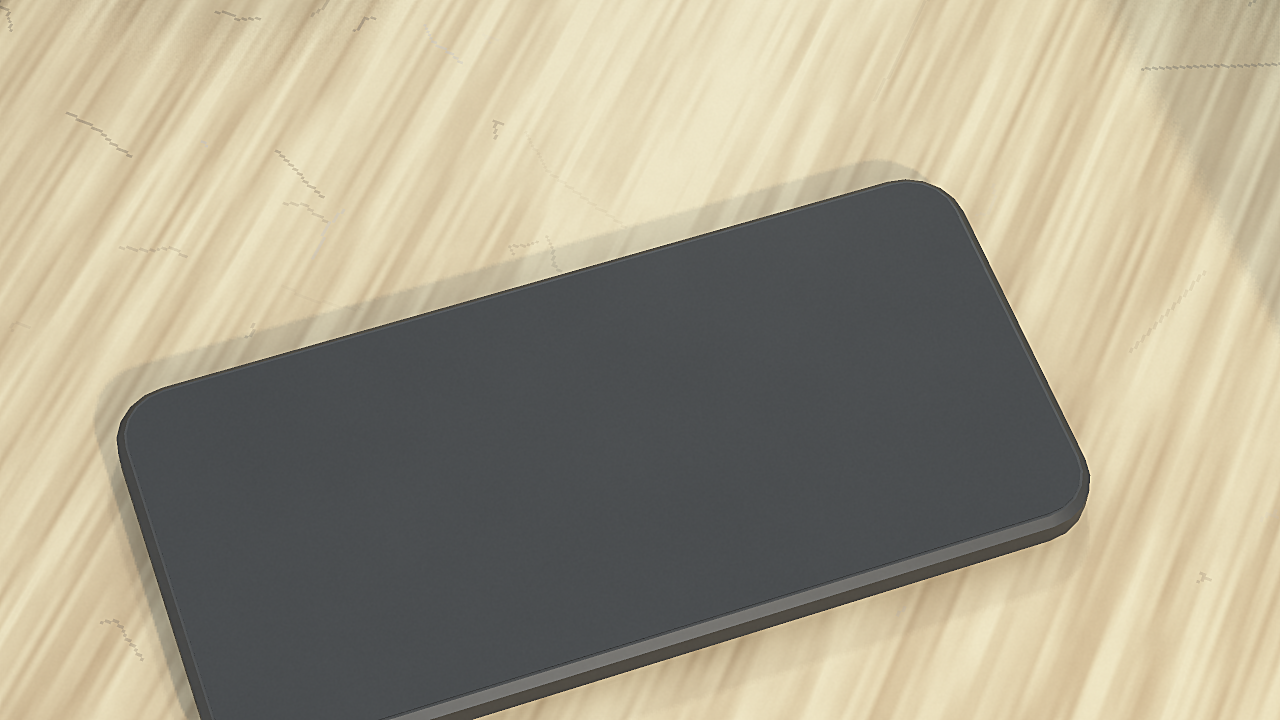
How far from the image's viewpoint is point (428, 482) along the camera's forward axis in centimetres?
58.2

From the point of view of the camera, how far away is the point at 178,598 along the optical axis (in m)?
0.569

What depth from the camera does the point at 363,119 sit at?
63.3 cm

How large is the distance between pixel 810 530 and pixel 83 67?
17.2 centimetres

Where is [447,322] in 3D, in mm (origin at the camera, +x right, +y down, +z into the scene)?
(-35, -7, 600)

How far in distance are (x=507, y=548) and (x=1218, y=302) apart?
143mm

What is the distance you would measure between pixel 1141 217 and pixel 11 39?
219 mm

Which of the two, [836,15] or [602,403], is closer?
[602,403]

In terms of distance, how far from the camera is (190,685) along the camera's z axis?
565 millimetres

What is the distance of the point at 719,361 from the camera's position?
59.6cm

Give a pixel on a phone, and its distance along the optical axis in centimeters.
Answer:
[600,467], 58.4 centimeters

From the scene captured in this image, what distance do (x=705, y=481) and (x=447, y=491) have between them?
45 millimetres

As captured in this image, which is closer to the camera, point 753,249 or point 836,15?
point 753,249

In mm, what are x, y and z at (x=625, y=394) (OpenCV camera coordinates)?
(-3, 6, 592)

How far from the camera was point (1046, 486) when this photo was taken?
22.99 inches

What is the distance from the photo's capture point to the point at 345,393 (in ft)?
1.939

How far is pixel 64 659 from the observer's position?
0.571m
